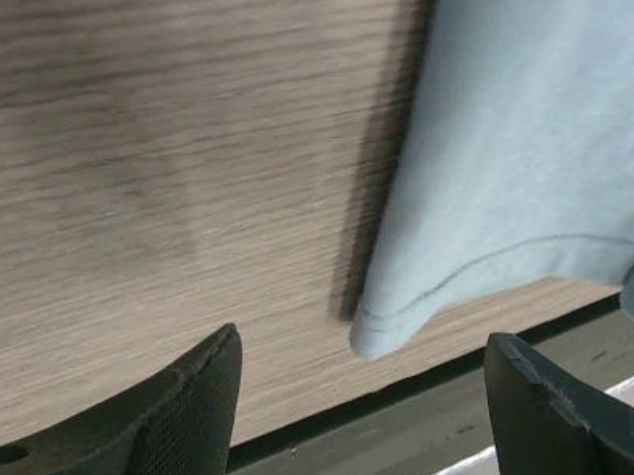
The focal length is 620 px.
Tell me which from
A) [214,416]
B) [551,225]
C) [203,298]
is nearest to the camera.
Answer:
[214,416]

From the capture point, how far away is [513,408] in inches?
4.51

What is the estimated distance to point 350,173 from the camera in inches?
6.65

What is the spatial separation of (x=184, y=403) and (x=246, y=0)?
7.7 centimetres

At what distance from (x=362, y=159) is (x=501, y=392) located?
0.073m

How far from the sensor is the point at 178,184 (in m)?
0.147

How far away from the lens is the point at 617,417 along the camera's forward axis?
3.33 inches

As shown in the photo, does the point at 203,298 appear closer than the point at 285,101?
No

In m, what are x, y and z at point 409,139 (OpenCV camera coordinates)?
(0.024, -0.025, 0.160)

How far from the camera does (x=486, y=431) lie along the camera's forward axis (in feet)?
1.172

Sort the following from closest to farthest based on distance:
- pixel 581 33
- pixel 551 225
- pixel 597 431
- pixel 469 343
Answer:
pixel 597 431 → pixel 581 33 → pixel 551 225 → pixel 469 343

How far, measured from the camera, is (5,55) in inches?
4.46

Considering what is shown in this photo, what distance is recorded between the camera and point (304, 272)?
189mm

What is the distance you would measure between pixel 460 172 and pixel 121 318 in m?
0.098

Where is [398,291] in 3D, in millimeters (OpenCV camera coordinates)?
(25, 17, 190)

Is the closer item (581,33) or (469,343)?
(581,33)

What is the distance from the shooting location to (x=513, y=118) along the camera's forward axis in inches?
6.33

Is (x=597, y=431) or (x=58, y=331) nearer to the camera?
(x=597, y=431)

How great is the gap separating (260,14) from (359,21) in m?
0.023

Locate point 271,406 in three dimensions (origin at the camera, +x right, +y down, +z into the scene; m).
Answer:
(-0.017, 0.064, 0.234)

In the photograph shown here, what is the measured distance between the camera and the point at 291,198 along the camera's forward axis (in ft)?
0.544

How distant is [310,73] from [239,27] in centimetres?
2.1

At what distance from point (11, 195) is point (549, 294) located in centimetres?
22.6
